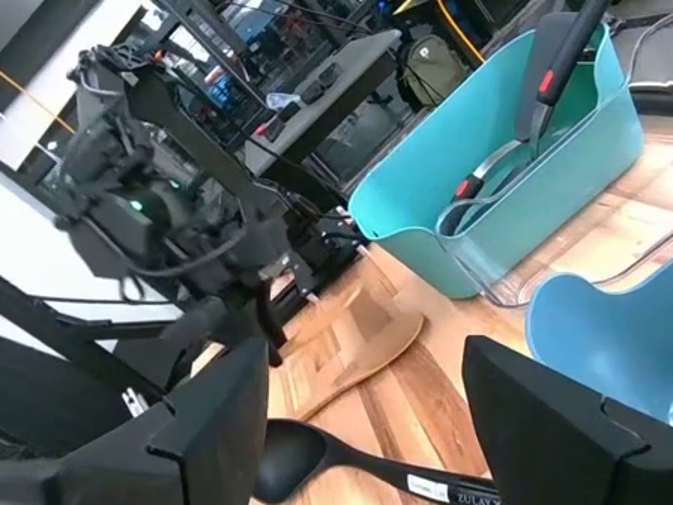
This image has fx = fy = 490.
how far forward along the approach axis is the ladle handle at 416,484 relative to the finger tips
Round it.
Around 18 cm forward.
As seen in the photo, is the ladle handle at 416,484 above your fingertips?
No.
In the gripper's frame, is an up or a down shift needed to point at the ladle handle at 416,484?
It's down.
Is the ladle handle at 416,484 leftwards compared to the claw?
no
